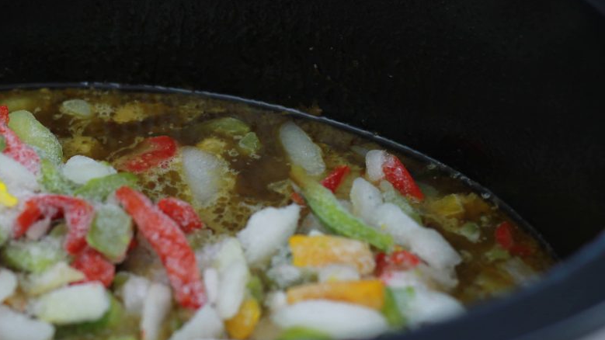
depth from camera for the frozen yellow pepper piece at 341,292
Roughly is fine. 444 millimeters
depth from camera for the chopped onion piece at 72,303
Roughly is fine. 451 millimeters
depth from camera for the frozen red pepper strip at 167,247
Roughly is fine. 467 millimeters
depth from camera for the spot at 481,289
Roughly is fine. 492 millimeters
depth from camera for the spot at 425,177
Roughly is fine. 561 millimeters
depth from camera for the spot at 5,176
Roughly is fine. 487 millimeters
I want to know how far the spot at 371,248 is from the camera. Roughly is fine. 486 millimeters
